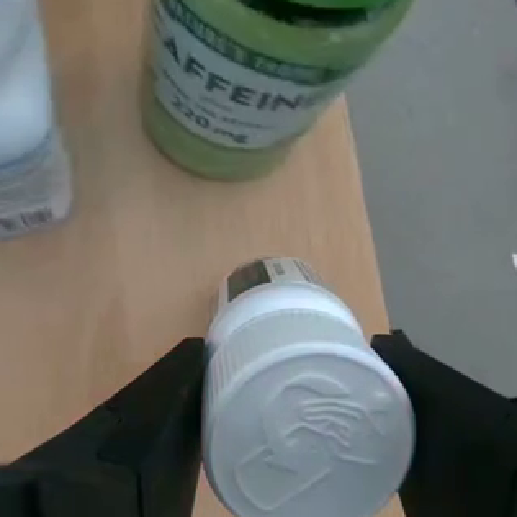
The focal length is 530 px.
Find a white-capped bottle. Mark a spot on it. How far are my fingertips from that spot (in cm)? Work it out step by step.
Where the fingertips would meet: pixel (286, 354), depth ≈ 10.9 cm
White-capped bottle: pixel (306, 436), depth ≈ 7.8 cm
Ahead = object depth - fingertip depth = 7.8 - 10.9 = -3.1 cm
Right of the fingertips ≈ 0.0 cm
Down from the fingertips ≈ 0.7 cm
Straight-line distance = √(ahead² + right² + down²) = √((-3.1)² + 0.0² + 0.7²) = 3.2 cm
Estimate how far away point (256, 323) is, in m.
0.087
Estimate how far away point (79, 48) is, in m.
0.148
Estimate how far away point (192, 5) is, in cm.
8.6
